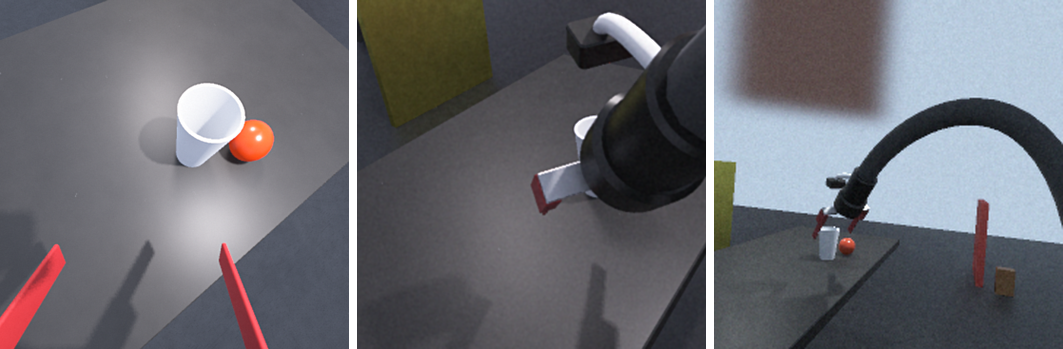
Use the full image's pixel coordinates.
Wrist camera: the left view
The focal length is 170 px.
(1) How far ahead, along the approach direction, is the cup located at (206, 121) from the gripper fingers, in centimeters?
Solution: 15.2 centimeters
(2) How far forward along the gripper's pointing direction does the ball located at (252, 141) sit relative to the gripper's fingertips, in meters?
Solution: 0.133 meters
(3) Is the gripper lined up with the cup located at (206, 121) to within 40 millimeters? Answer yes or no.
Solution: no
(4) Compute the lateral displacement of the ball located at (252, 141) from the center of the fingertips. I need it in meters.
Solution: 0.127 meters to the right
